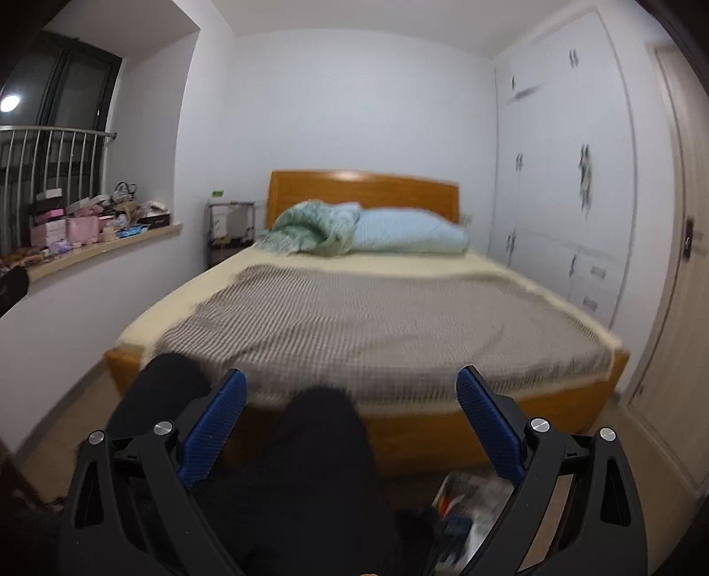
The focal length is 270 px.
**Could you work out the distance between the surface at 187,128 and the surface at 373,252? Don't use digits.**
one hundred sixty-eight centimetres

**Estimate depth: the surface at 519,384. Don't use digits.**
fifty-one centimetres

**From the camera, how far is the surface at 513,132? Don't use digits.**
one hundred eighty-six centimetres

